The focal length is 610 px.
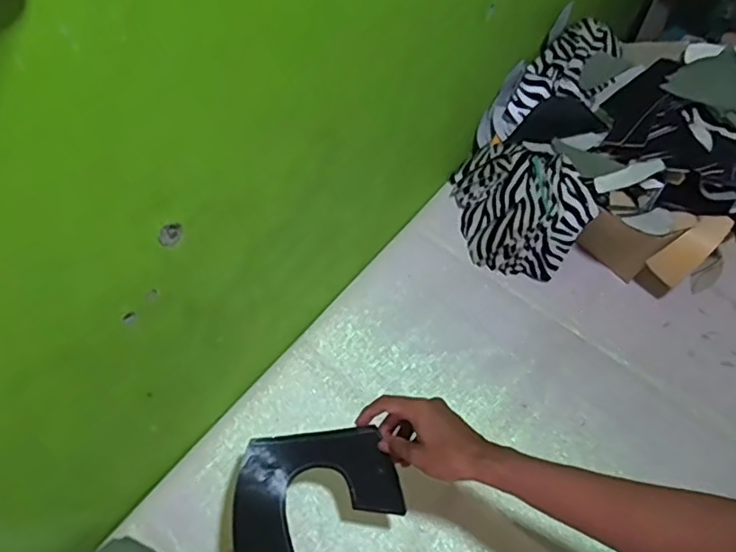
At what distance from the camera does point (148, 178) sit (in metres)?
0.416

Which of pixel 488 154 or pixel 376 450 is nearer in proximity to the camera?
pixel 376 450

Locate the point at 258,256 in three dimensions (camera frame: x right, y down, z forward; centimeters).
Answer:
(-10.6, -1.7, 60.5)

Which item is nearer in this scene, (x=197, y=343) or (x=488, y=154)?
(x=197, y=343)

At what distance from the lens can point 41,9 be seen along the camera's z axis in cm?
30.1

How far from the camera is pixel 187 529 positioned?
2.240 ft

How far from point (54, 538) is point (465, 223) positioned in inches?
24.70

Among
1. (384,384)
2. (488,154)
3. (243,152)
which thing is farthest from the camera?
(488,154)

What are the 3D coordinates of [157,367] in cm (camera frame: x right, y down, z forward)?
(-19.3, 8.6, 56.8)

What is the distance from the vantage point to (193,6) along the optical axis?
371 millimetres

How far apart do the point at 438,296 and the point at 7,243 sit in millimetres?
567

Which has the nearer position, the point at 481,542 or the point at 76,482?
the point at 76,482

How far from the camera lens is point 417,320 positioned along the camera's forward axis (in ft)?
2.697

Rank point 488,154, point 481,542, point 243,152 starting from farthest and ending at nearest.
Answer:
point 488,154
point 481,542
point 243,152

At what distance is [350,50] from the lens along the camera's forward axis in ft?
1.750

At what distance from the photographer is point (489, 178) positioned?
864 mm

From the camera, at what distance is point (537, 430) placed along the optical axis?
0.734 m

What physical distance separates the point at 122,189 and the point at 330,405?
424 millimetres

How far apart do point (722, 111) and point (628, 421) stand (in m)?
0.416

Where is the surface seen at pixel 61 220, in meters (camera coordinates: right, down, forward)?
(-0.183, -0.032, 0.381)

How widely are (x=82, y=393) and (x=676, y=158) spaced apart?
70.9cm

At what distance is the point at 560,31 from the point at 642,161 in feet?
0.791

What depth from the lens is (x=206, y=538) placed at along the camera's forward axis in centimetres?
68.0
